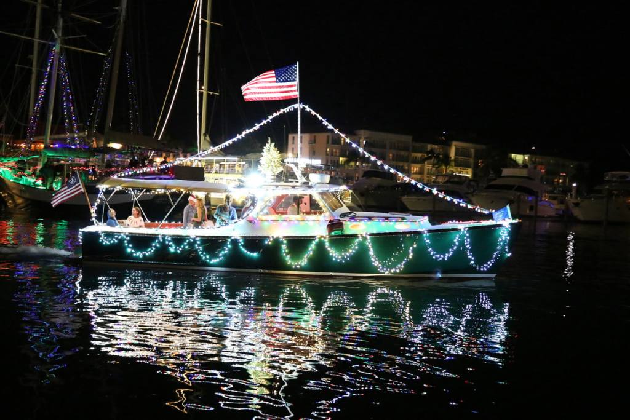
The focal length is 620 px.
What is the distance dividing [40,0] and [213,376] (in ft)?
150

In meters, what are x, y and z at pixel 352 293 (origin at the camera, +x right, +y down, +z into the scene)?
(0.87, 1.93, 14.25)

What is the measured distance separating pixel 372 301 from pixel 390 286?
197cm

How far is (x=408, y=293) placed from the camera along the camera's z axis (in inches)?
571

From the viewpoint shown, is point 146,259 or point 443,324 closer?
point 443,324

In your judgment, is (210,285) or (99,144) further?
(99,144)

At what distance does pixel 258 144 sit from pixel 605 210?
148 feet

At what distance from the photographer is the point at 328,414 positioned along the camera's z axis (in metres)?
7.03

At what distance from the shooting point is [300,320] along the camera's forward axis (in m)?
11.5

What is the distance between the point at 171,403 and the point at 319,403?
1733 mm

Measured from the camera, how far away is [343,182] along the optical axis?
25.4m

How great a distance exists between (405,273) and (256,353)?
24.3 feet

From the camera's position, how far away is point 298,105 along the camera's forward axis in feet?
54.5

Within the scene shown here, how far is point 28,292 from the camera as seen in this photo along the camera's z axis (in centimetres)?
1326

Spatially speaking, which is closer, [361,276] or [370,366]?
[370,366]

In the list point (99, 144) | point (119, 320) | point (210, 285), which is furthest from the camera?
point (99, 144)

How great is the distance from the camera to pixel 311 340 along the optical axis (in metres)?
10.0

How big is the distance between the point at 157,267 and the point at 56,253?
4425mm

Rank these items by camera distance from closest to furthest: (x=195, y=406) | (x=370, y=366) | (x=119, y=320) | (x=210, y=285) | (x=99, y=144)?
1. (x=195, y=406)
2. (x=370, y=366)
3. (x=119, y=320)
4. (x=210, y=285)
5. (x=99, y=144)

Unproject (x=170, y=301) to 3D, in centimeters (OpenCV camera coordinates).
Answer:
(-300, 190, 1281)

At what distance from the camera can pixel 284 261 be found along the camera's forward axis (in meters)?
16.0

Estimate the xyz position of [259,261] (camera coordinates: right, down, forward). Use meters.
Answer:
(-1.46, 1.34, 16.16)

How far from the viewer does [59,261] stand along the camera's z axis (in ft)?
58.4
